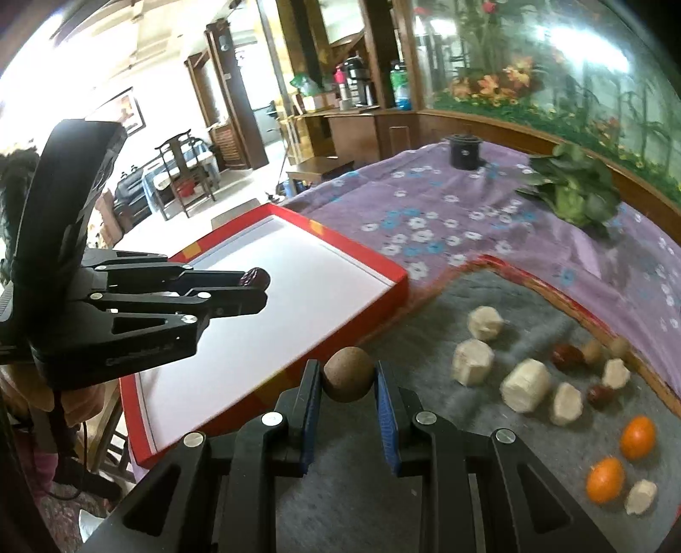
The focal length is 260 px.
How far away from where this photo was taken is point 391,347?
0.193 meters

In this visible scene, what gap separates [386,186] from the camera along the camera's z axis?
39.9 cm

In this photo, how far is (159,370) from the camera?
0.670 ft

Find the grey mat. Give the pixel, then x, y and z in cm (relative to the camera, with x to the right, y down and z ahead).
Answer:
(353, 502), at (0.6, 11.8, 12.2)

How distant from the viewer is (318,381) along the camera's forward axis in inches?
4.13

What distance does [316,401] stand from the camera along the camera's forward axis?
0.317 ft

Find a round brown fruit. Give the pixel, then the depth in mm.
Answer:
[348, 374], 108 mm

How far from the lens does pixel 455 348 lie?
0.182m

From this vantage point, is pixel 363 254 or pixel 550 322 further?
pixel 363 254

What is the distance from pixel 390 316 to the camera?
21.2cm

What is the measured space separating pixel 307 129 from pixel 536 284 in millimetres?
2118

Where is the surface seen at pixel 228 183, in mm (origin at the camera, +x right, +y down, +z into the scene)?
(-1555, -1622, 3069)

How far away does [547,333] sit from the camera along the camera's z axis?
16.4cm

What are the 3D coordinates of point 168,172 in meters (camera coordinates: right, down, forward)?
(-1.892, -1.415, 2.127)

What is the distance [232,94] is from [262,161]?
3.731 feet

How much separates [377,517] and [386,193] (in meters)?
0.398

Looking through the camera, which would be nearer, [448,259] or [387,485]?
[387,485]

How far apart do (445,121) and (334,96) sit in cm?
96.4
